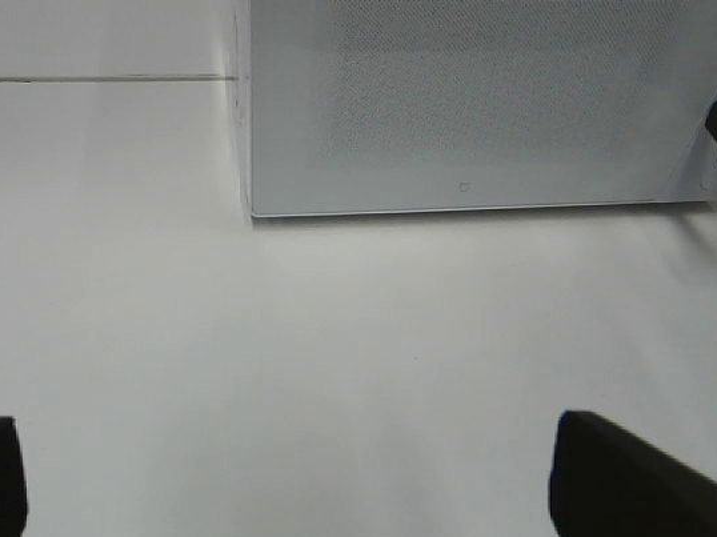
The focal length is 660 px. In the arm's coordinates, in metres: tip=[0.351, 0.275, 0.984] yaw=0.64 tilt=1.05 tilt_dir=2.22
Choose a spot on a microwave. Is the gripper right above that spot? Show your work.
Microwave: pixel (376, 105)
Spot straight below the gripper: below the image
Gap right in the image ≈ 0.061 m
Gap up in the image ≈ 0.338 m
Image right, in the arm's axes = (cos(yaw), sin(yaw)) = (cos(0.64), sin(0.64)) = (0.802, 0.597)
Image up, in the arm's axes = (-sin(yaw), cos(yaw)) = (-0.597, 0.802)
Move = gap right × image right + gap up × image up = 0.061 × (0.802, 0.597) + 0.338 × (-0.597, 0.802) = (-0.153, 0.307) m
Target = tip + move = (0.351, 0.275) + (-0.153, 0.307) = (0.198, 0.582) m
Length of the move = √((-0.153)² + 0.307²) = 0.343 m
Lined up (within 0.02 m)? 0.343 ≥ 0.02, so no
